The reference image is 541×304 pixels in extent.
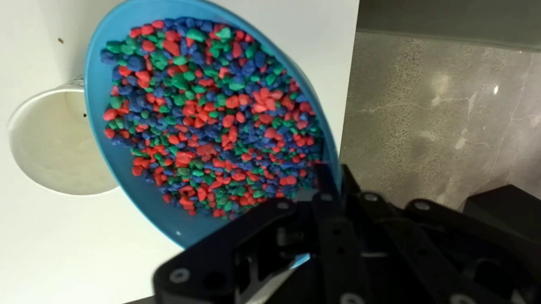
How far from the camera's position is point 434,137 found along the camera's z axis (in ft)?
5.52

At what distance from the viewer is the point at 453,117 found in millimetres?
1660

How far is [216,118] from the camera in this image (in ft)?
0.63

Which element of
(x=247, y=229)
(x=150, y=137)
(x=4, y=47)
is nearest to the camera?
(x=247, y=229)

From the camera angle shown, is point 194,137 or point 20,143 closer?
point 194,137

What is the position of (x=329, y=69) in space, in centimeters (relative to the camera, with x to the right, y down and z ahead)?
(7.3, -10.9, 40.0)

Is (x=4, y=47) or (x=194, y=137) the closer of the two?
(x=194, y=137)

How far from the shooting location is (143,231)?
0.41 meters

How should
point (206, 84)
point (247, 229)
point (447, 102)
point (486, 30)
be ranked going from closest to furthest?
point (247, 229) → point (206, 84) → point (486, 30) → point (447, 102)

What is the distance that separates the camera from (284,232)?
0.383ft

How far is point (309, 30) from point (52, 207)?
14.27 inches

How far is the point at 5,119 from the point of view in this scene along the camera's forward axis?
30.0cm

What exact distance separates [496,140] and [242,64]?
7.234ft

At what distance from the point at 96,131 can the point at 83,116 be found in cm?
14.0

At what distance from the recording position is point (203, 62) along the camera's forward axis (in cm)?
17.4

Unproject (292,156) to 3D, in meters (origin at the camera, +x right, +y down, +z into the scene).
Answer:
(0.012, 0.002, 0.189)

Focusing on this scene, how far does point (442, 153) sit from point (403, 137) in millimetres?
346

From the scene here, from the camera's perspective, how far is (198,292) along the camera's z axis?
83 mm

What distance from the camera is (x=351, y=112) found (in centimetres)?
141.5

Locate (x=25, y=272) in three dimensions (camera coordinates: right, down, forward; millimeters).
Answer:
(-303, 147, 382)

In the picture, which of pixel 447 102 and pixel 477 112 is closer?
pixel 447 102

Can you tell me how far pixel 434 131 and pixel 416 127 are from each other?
5.44 inches

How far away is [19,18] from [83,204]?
20.3 centimetres
